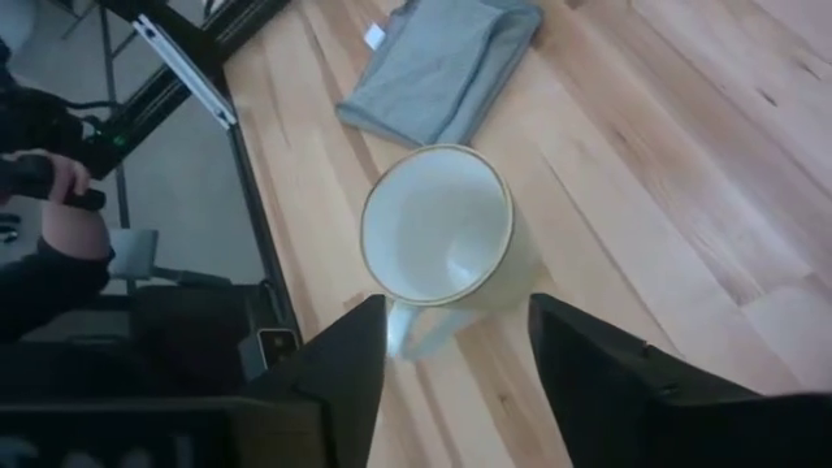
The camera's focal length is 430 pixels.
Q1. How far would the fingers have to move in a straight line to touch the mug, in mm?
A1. 240 mm

